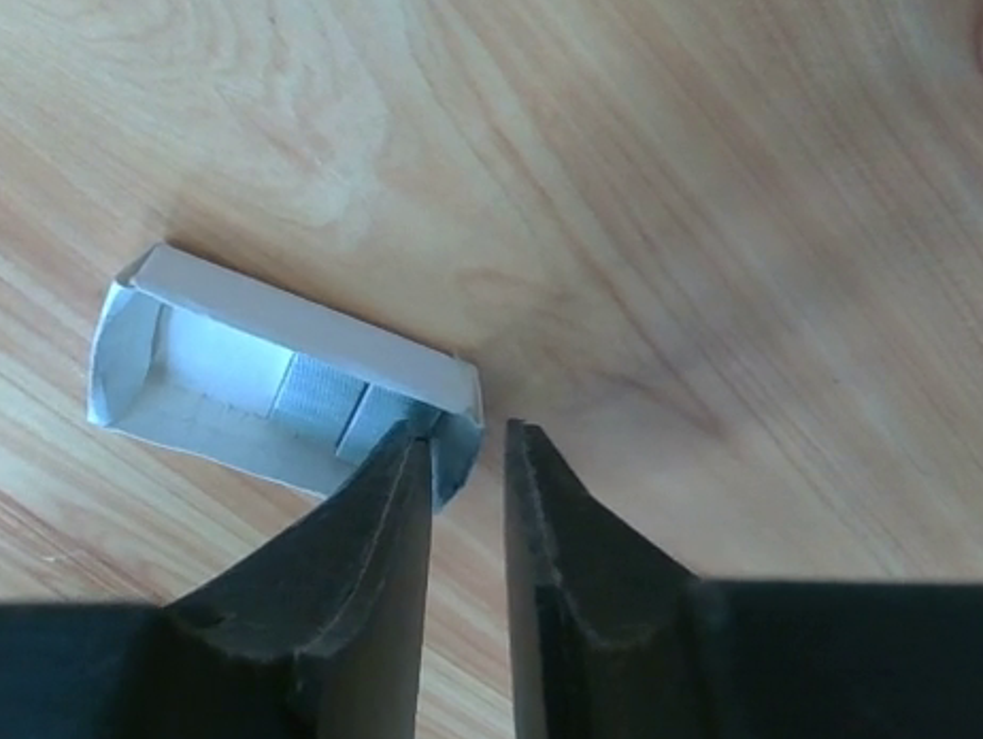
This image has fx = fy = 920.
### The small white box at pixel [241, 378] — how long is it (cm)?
close to 6.2 centimetres

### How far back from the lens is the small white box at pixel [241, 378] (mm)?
The camera is 151 millimetres from the small white box at pixel [241, 378].

